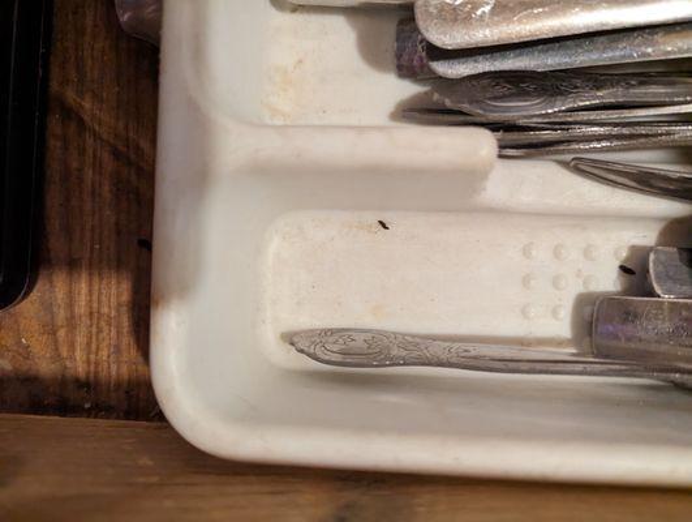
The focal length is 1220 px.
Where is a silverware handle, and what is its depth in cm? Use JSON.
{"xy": [459, 356], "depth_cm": 41.3}
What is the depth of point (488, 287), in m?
0.440
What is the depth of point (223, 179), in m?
0.391
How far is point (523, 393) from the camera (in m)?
0.421
